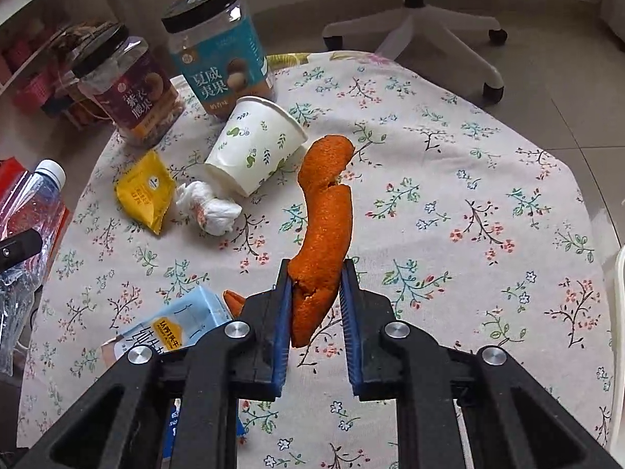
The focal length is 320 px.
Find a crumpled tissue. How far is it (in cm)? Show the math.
Position in the image: (212, 211)
Edges: (196, 224), (214, 191)
Span in pixels = sqrt((214 - 196)^2 + (224 - 191)^2) = 38 px
Real span: about 3.5 cm
Depth = focal length * real span / span in pixels = 320 * 3.5 / 38 = 29.5 cm
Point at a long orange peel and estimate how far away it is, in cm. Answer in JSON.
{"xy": [325, 227], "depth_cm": 11.3}
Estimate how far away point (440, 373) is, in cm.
6.0
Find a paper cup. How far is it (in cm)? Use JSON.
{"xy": [258, 152], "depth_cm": 28.3}
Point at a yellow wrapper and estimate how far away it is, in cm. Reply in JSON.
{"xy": [145, 191], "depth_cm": 34.1}
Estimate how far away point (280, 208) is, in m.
0.29
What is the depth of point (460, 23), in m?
0.75
